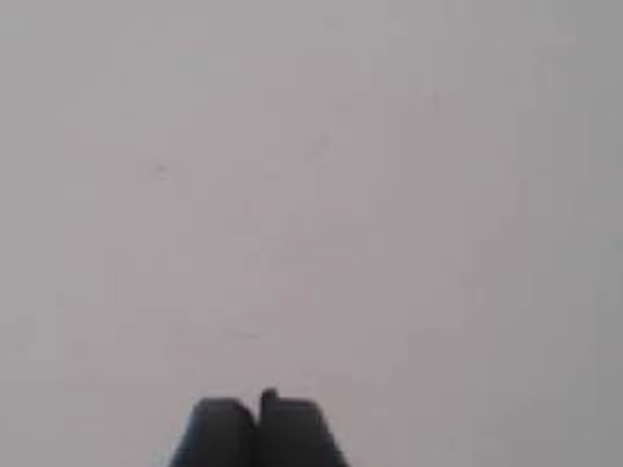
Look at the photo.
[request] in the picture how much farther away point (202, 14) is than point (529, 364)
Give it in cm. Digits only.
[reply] 11.0
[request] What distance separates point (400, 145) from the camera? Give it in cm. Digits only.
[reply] 33.0
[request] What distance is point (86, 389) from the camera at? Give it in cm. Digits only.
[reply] 27.4
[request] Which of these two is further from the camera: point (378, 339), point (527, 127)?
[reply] point (527, 127)
